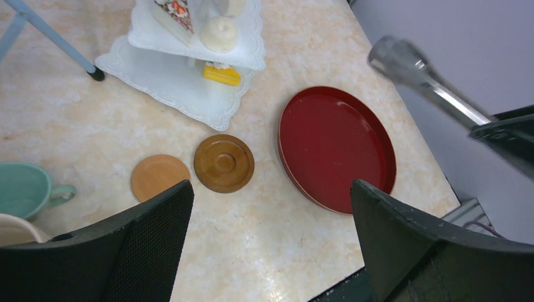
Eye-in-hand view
**Question:** sideways offset the brown disc @ <223, 163> vs gripper
No need to be exact. Say it as you would aloud.
**Answer:** Left: nine centimetres

**Question:** Compute the distance along the gripper's forward axis from the finger tips to the brown disc @ <223, 163>. No need to be exact. Say it as you would aloud.
**Answer:** Twenty-two centimetres

**Question:** Estimate how far from the lens the teal cup @ <28, 192> is. No need to be exact. Say it as you would aloud.
**Answer:** Thirty-five centimetres

**Question:** gripper to the teal cup @ <28, 192>: go left or go right?
**Answer:** Left

